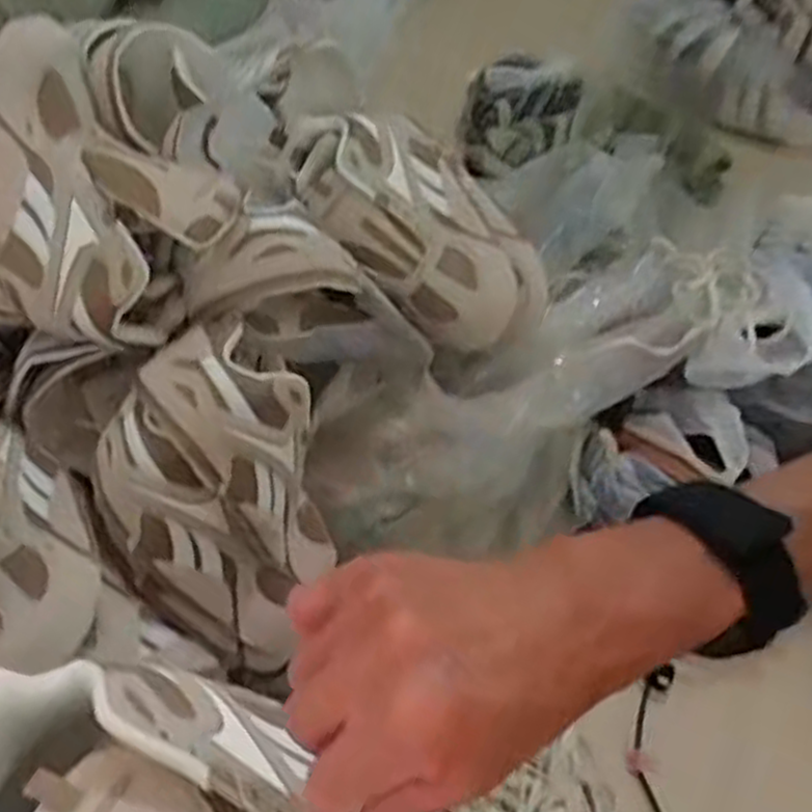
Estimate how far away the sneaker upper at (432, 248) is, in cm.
79.1
